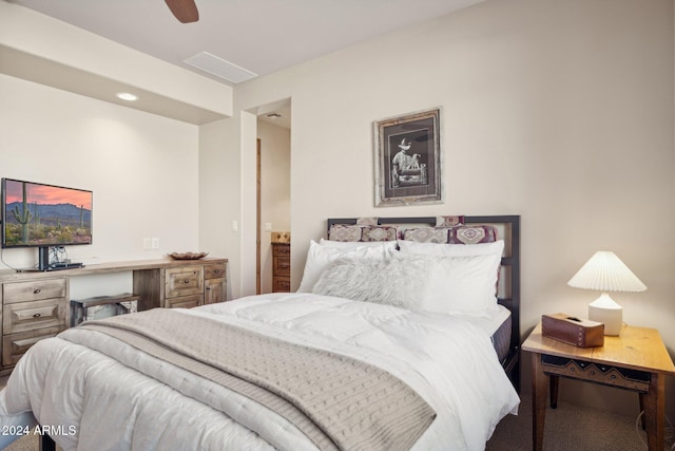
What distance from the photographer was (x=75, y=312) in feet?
11.4

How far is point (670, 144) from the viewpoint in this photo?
2.13 m

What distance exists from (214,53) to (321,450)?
3507 mm

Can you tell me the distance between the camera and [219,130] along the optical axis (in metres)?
4.43

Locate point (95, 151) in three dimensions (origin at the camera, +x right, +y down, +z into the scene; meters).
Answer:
(-2.35, -0.72, 3.75)

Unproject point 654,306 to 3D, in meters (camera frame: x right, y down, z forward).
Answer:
(1.78, 0.46, 2.18)

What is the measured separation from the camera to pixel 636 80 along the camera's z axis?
87.6 inches

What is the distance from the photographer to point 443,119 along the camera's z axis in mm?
2895

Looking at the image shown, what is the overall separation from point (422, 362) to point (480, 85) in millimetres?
2129

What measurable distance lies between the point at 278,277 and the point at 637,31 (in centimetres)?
430

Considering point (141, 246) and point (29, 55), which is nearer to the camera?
point (29, 55)

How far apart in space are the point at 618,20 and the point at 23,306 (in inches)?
173

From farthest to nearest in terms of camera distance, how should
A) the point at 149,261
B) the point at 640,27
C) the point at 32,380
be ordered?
the point at 149,261 > the point at 640,27 > the point at 32,380

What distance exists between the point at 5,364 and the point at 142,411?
246 cm

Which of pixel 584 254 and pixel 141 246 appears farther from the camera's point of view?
pixel 141 246

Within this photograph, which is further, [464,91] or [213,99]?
[213,99]

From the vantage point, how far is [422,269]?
228 cm

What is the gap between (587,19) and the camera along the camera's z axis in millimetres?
2363

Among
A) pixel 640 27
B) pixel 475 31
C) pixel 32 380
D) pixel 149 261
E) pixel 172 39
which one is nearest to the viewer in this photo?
pixel 32 380

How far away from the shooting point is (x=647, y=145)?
219cm

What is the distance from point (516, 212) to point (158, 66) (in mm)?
3390

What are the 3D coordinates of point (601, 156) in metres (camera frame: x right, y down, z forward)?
(1.59, -0.41, 2.32)

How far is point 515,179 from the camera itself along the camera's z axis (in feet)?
8.54
